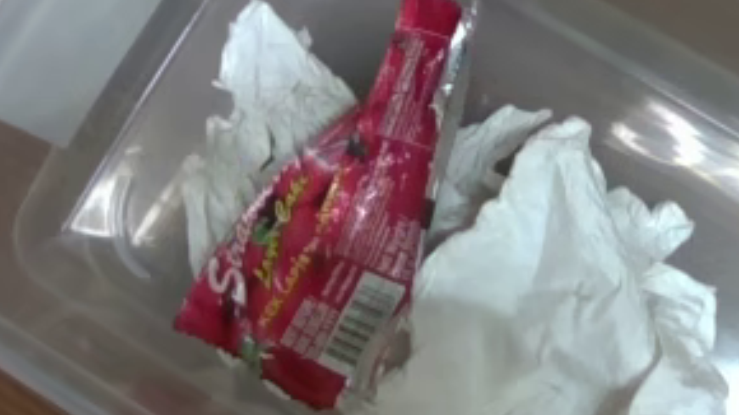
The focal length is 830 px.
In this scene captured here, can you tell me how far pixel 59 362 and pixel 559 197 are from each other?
146 millimetres

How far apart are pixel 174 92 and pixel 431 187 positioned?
108 millimetres

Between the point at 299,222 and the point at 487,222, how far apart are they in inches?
2.42

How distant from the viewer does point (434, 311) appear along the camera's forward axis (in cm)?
26.4

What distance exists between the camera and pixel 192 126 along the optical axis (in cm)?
31.0

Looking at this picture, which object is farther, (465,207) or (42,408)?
(42,408)

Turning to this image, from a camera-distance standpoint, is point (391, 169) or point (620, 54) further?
point (620, 54)

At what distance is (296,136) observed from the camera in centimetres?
27.9

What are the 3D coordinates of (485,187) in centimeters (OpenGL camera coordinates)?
(3.7, 0.6, -26.0)

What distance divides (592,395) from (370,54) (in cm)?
14.4

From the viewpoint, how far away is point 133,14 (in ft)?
0.941

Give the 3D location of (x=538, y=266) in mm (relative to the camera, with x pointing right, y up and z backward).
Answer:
(54, -18, -257)

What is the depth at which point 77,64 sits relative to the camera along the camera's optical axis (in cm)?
27.6

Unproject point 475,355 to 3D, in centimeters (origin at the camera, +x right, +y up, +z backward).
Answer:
(3.4, -4.7, -26.4)

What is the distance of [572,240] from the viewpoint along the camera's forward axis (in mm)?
253

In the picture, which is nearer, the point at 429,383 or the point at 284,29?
the point at 429,383

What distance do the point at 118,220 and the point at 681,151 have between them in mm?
204

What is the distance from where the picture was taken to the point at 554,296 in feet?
0.844

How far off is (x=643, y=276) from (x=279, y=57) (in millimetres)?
143

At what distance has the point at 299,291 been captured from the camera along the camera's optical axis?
27.0 cm

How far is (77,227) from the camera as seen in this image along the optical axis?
309mm
